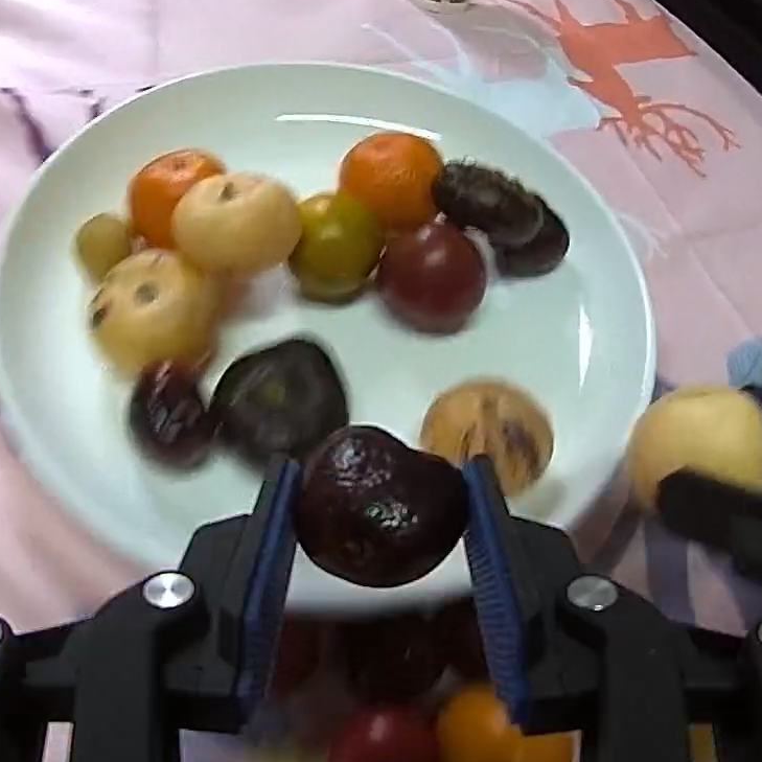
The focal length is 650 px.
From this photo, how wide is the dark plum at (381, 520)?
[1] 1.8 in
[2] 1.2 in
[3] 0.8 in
[2]
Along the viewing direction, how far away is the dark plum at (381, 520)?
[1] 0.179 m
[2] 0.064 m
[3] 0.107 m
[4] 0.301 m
[3]
